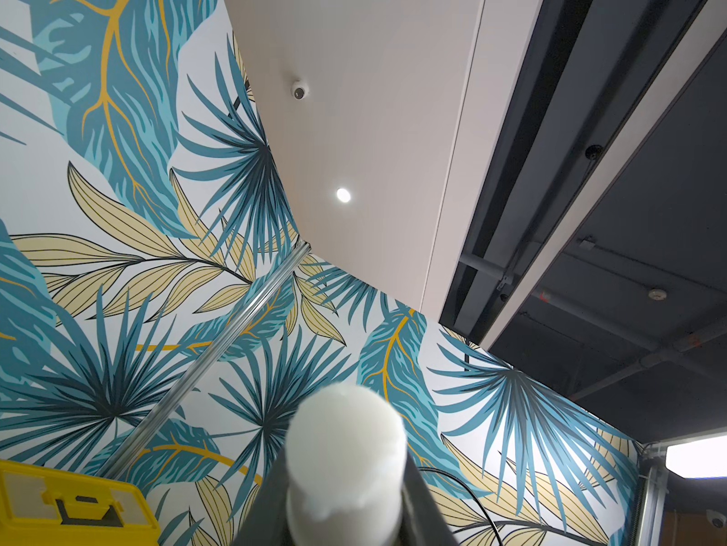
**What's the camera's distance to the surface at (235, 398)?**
0.814 m

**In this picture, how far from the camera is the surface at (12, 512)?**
0.410 m

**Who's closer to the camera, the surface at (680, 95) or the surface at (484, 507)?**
The surface at (484, 507)

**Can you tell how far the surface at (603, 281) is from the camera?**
3.036 m

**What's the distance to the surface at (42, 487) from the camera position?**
0.481 m

